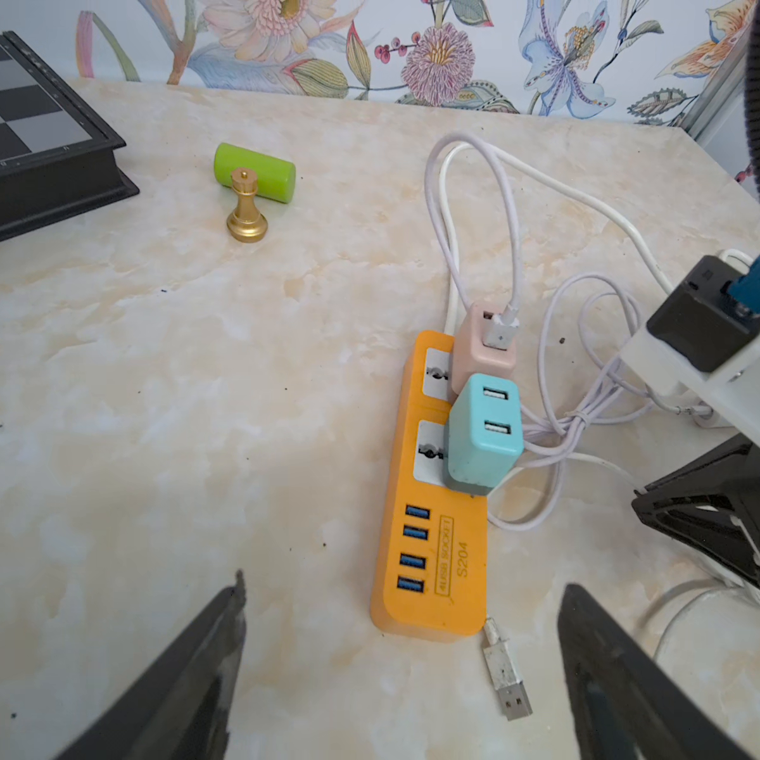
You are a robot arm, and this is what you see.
A curtain drawn sideways across the camera's view hides the USB plug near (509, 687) sooner than the green cylinder near (277, 172). Was it drawn from the left or right?
=> Right.
In a mirrored copy of the camera image, which side of the green cylinder near (277, 172) would the USB plug appear on: right or left?
=> Left.
Is `depth(the teal adapter) - depth(the green cylinder near (277, 172))` positive or negative?
=> Negative.
